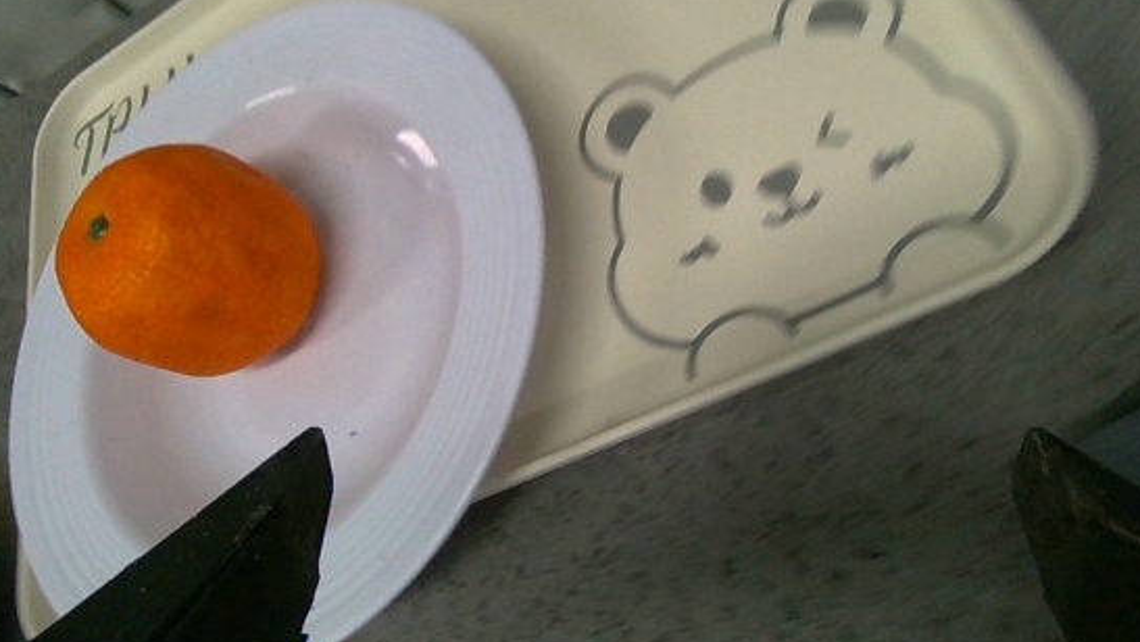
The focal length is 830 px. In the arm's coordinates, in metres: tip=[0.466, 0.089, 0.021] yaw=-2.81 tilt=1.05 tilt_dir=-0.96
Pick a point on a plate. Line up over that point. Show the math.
Plate: pixel (365, 103)
Where the gripper would land: (834, 566)
Gap right in the image ≈ -0.136 m
Gap up in the image ≈ 0.154 m
Image right, in the arm's axes = (cos(yaw), sin(yaw)) = (cos(-2.81), sin(-2.81)) = (-0.946, -0.326)
Image up, in the arm's axes = (-sin(yaw), cos(yaw)) = (0.326, -0.946)
Move = gap right × image right + gap up × image up = -0.136 × (-0.946, -0.326) + 0.154 × (0.326, -0.946) = (0.179, -0.101) m
Goal = tip + move = (0.466, 0.089) + (0.179, -0.101) = (0.645, -0.012) m
Length of the move = √(0.179² + (-0.101)²) = 0.206 m
Lined up to begin with (within 0.02 m)? 0.206 ≥ 0.02, so no
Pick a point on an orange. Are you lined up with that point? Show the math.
Orange: pixel (190, 255)
Where the gripper would land: (834, 566)
Gap right in the image ≈ -0.160 m
Gap up in the image ≈ 0.083 m
Image right, in the arm's axes = (cos(yaw), sin(yaw)) = (cos(-2.81), sin(-2.81)) = (-0.946, -0.326)
Image up, in the arm's axes = (-sin(yaw), cos(yaw)) = (0.326, -0.946)
Move = gap right × image right + gap up × image up = -0.160 × (-0.946, -0.326) + 0.083 × (0.326, -0.946) = (0.178, -0.026) m
Goal = tip + move = (0.466, 0.089) + (0.178, -0.026) = (0.644, 0.063) m
Length of the move = √(0.178² + (-0.026)²) = 0.180 m
Lined up (within 0.02 m)? 0.180 ≥ 0.02, so no
